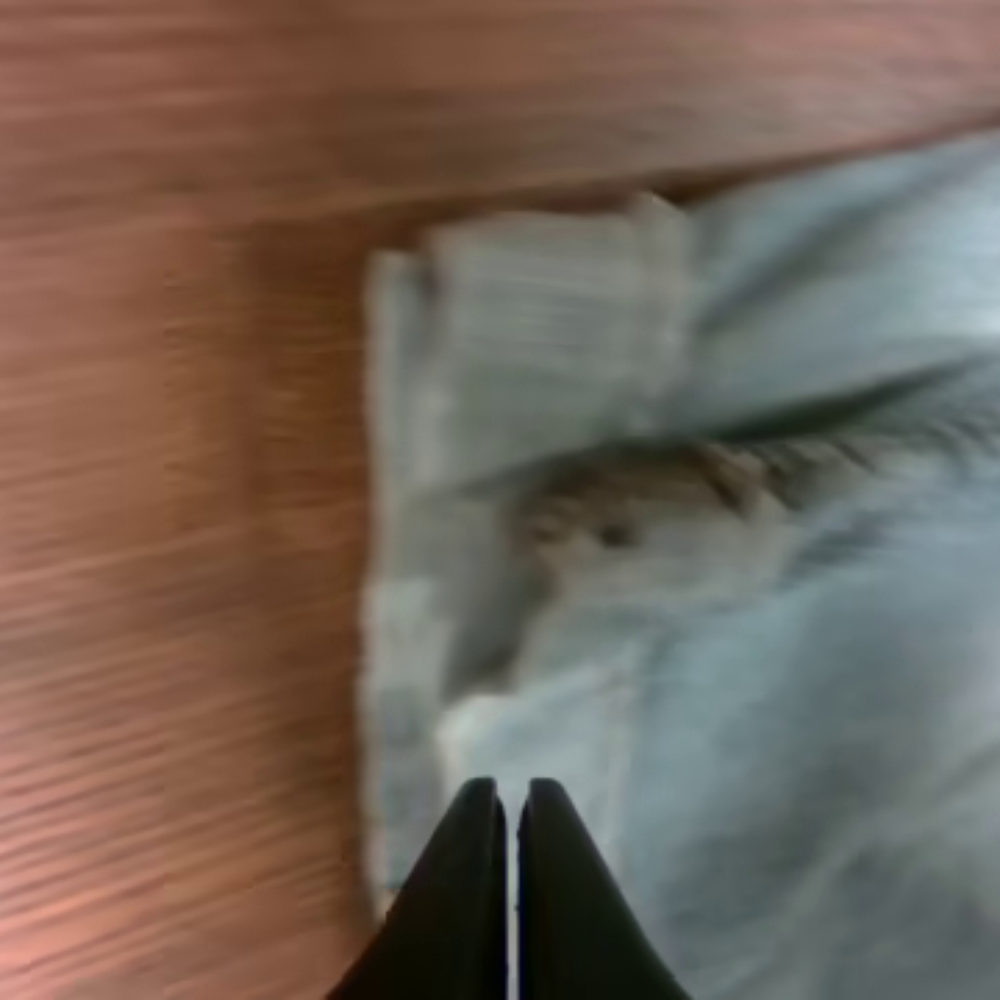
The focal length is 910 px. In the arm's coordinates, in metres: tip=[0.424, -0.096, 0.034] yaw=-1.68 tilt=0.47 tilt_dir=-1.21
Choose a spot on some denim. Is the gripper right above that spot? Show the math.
Denim: pixel (959, 718)
Where the gripper would land: (389, 656)
Gap right in the image ≈ 0.130 m
Gap up in the image ≈ -0.038 m
Image right, in the arm's axes = (cos(yaw), sin(yaw)) = (cos(-1.68), sin(-1.68)) = (-0.109, -0.994)
Image up, in the arm's axes = (-sin(yaw), cos(yaw)) = (0.994, -0.109)
Move = gap right · image right + gap up · image up = 0.130 · (-0.109, -0.994) + (-0.038) · (0.994, -0.109) = (-0.052, -0.125) m
Goal = tip + move = (0.424, -0.096) + (-0.052, -0.125) = (0.372, -0.221) m
Length of the move = √((-0.052)² + (-0.125)²) = 0.135 m
Lined up (within 0.02 m)? 0.135 ≥ 0.02, so no
